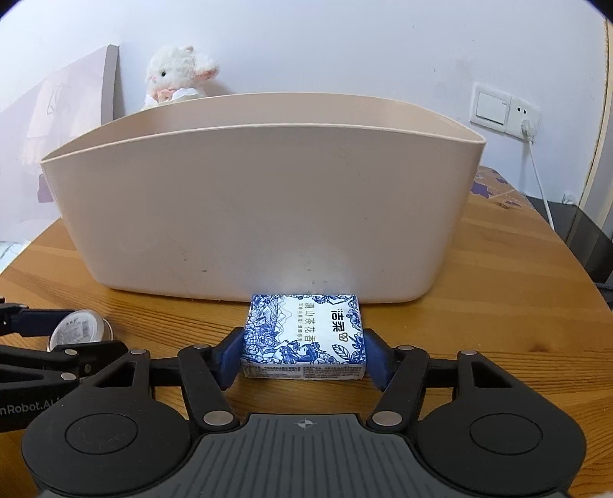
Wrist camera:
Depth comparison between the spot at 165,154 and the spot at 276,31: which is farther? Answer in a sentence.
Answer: It's the spot at 276,31.
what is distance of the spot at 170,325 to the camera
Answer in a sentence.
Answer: That's 6.9 inches.
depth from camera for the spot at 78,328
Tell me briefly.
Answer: Around 5.5 inches.
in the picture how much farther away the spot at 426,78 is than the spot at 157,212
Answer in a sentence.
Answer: The spot at 426,78 is farther by 11.2 inches.
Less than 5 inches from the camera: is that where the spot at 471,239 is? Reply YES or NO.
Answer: NO.
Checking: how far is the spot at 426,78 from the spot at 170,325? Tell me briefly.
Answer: Best guess: 22.1 inches.
